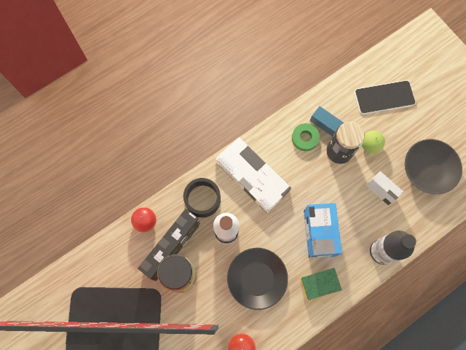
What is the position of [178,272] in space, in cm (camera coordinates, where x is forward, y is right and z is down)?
(110.3, -11.9, 21.4)

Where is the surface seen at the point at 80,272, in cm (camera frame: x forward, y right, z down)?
(124.7, -37.9, 24.1)

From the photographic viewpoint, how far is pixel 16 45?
1.783m

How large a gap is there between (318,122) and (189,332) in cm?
69.6

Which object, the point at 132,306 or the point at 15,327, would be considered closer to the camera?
the point at 15,327

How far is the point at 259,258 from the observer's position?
1.250 m

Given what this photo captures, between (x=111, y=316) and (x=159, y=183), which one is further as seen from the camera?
(x=159, y=183)

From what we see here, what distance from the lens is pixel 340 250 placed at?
1.187 meters

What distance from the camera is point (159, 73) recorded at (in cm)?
211.2

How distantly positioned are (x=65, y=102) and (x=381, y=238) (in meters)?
1.437

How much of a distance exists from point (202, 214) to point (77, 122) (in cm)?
103.5

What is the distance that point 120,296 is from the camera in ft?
4.010

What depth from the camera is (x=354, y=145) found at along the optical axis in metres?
1.194

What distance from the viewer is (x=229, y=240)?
1.200 meters

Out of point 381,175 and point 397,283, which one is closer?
point 381,175

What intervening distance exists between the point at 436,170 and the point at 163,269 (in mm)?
752

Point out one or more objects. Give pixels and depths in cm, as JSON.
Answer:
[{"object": "plate", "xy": [257, 278], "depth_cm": 124.1}]

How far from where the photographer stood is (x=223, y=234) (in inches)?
45.55
